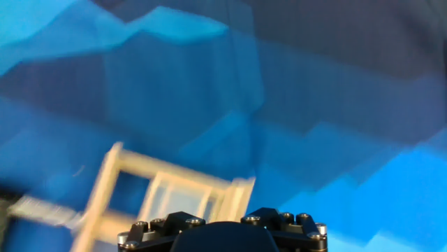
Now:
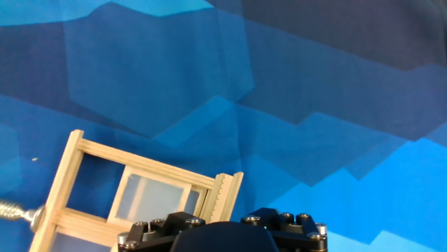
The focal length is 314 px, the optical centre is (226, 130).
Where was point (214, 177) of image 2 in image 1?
[229, 183]
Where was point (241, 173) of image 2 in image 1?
[253, 180]
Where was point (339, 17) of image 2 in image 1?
[343, 34]
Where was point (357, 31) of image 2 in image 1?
[361, 46]
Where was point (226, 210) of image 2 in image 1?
[240, 212]
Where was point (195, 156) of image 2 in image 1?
[212, 166]
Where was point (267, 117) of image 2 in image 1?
[277, 129]
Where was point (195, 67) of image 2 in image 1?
[211, 86]
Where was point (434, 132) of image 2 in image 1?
[437, 139]
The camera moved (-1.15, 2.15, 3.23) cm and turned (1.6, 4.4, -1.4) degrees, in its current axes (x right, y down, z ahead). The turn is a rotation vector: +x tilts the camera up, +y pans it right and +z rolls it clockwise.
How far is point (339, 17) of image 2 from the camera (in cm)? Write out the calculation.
Match in image 1: (343, 34)
Lens distortion: small
With the camera's turn undone = (343, 34) rotated by (-1.6, -4.4, 1.4) degrees = (318, 48)
Shift in y = 48 - 17 = 31 px
Pixels from centre = 48 - 130 = -82 px
Depth = (focal length * move down - pixels from centre * move ahead) / shift = (314 * 2.15 - (-82) * 3.23) / 31 = (675.1 - (-264.86)) / 31 = 939.96 / 31 = 30.3 cm
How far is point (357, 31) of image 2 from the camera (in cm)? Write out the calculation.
Match in image 1: (361, 46)
Lens distortion: small
With the camera's turn undone = (361, 46) rotated by (-1.6, -4.4, 1.4) degrees = (334, 61)
Shift in y = 61 - 31 = 30 px
Pixels from centre = 61 - 130 = -69 px
Depth = (focal length * move down - pixels from centre * move ahead) / shift = (314 * 2.15 - (-69) * 3.23) / 30 = (675.1 - (-222.87)) / 30 = 897.97 / 30 = 29.9 cm
